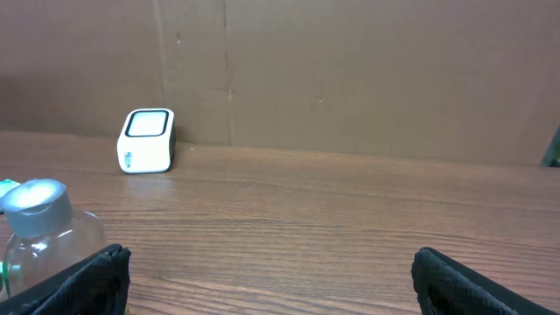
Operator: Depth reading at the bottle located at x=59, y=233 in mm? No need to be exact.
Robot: around 178 mm
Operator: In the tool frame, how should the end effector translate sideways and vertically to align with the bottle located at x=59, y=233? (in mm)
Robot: 139 mm to the left, 47 mm down
